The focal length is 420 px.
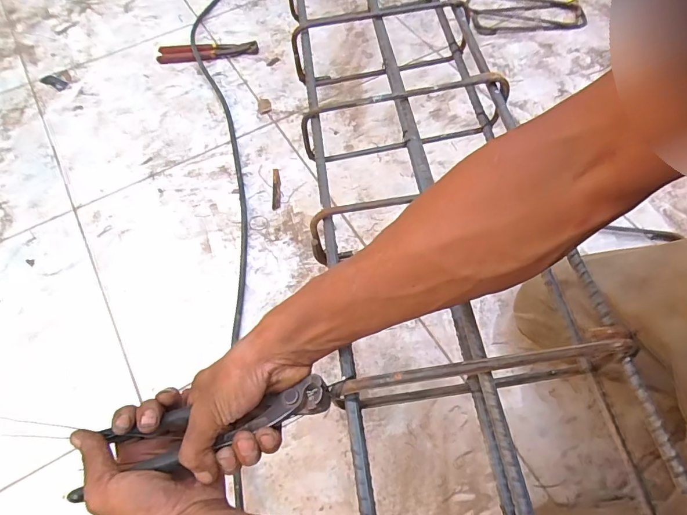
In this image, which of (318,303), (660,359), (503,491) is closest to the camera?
(318,303)

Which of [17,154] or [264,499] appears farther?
[17,154]

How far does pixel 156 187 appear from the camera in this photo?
759 millimetres

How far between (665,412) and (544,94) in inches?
24.24

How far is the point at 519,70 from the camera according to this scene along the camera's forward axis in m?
0.91

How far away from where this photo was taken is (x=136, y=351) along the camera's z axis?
1.999 feet

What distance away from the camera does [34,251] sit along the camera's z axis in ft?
2.30

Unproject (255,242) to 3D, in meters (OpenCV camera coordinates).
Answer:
(-0.148, -0.026, 0.708)

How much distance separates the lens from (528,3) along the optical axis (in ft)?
3.31

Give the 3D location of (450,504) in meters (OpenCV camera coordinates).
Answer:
(0.133, 0.306, 0.523)

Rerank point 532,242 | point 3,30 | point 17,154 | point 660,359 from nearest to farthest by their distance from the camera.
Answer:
point 532,242
point 660,359
point 17,154
point 3,30

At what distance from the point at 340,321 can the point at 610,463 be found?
457mm

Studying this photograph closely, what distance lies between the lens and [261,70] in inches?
35.41

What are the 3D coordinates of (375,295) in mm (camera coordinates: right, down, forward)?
(23, 27, 300)

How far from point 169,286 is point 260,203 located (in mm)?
208

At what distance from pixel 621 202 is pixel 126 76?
961 mm

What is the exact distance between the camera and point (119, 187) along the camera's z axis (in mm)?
765

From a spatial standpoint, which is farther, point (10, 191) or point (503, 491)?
point (10, 191)

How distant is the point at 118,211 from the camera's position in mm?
742

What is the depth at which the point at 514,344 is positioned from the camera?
610 millimetres

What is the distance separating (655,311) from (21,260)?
2.910 feet

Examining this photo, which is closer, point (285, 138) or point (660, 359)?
point (660, 359)

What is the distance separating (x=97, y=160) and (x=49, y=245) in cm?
18.3
